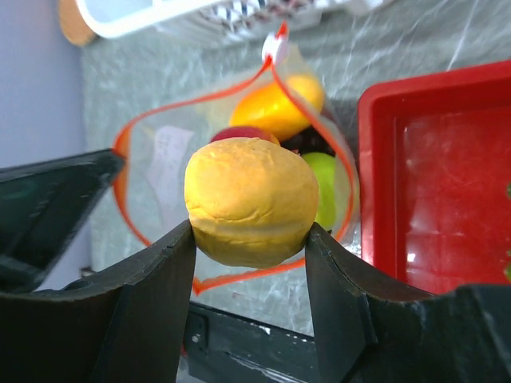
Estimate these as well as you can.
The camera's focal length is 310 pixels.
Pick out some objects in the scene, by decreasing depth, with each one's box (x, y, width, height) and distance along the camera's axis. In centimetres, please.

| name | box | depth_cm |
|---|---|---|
| red plastic tray | [358, 61, 153, 233] | 31.9 |
| yellow plastic toy fruit | [229, 75, 96, 67] | 27.7 |
| yellow plastic toy fruit | [184, 138, 135, 130] | 12.0 |

